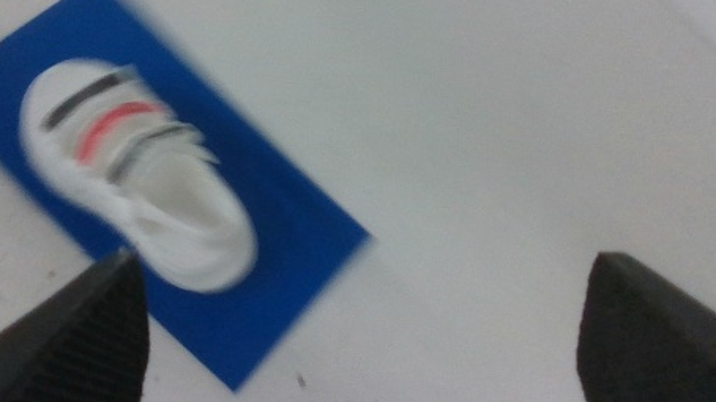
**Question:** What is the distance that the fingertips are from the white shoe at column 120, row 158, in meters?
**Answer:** Around 0.217 metres.

